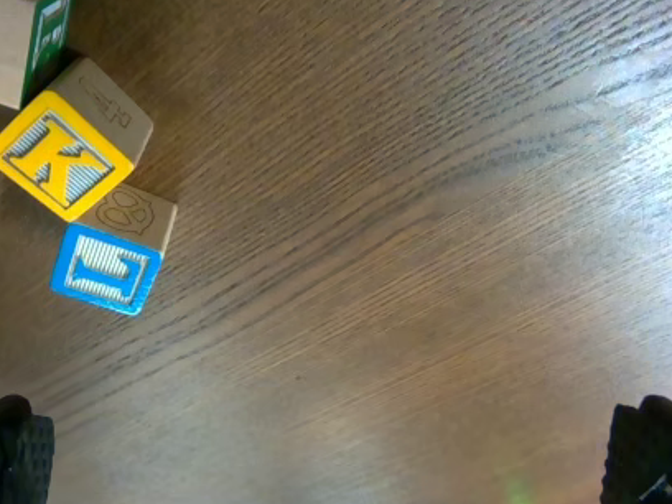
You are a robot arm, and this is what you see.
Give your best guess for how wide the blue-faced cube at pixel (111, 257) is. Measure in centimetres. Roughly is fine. 3 centimetres
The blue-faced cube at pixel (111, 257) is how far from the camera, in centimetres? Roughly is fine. 17 centimetres
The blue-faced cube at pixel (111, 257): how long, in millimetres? 41 millimetres
